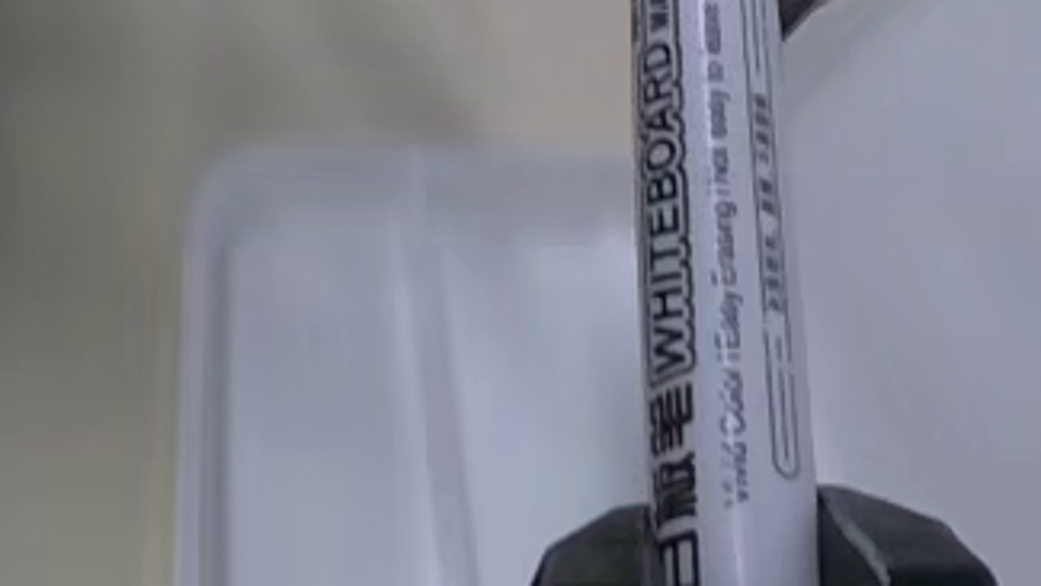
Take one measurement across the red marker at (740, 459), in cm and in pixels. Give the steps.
Actual size ≈ 1.2 cm
Edges: (653, 466), (812, 455)
Size in pixels = √((812 − 653)² + (466 − 455)²) = 159 px
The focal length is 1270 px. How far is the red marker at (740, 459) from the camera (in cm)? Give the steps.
Distance from the camera = focal length × actual size ÷ size in pixels = 1270 × 1.2 ÷ 159 = 9.6 cm
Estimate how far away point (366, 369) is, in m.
0.22
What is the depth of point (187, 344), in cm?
21.7
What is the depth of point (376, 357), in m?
0.22
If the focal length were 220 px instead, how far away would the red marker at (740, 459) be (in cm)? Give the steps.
Distance from the camera = focal length × actual size ÷ size in pixels = 220 × 1.2 ÷ 159 = 1.7 cm
